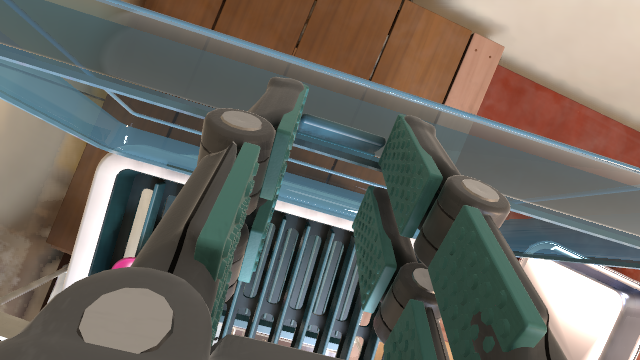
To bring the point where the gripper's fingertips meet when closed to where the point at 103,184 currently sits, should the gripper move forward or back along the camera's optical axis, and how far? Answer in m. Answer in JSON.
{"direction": "forward", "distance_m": 0.251}

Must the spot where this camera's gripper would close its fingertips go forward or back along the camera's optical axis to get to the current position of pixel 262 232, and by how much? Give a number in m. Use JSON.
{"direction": "back", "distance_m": 0.024}

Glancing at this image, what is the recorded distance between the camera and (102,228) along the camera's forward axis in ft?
1.262

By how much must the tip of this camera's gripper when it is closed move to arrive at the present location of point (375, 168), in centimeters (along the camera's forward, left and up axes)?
(1.6, -1.7, 0.6)

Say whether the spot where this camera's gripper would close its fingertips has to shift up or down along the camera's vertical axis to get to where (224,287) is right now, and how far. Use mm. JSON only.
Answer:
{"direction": "down", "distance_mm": 23}

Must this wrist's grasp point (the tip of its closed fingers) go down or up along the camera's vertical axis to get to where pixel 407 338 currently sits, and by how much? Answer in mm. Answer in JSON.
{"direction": "down", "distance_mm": 37}

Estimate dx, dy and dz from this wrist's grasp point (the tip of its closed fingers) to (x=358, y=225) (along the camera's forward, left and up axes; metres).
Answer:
(0.017, -0.011, -0.016)

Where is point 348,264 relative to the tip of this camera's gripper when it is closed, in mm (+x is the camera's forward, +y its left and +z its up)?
(287, -27, -89)

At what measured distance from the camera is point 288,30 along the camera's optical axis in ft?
2.253

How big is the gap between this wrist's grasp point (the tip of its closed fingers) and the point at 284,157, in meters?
0.038

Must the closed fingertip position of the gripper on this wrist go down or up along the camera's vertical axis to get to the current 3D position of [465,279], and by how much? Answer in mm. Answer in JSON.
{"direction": "down", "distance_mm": 18}

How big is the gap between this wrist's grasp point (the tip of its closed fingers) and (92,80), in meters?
0.091

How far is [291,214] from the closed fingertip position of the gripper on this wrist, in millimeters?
276

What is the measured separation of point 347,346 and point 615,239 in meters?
0.327

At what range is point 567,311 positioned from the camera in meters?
0.862

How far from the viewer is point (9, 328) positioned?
0.492m

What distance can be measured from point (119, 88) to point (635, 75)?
2.922ft

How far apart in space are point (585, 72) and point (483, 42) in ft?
0.783

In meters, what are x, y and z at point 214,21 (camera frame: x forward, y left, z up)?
(0.676, 0.185, 0.277)

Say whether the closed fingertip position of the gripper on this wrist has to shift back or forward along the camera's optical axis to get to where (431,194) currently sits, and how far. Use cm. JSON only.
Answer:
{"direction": "back", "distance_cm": 3.1}
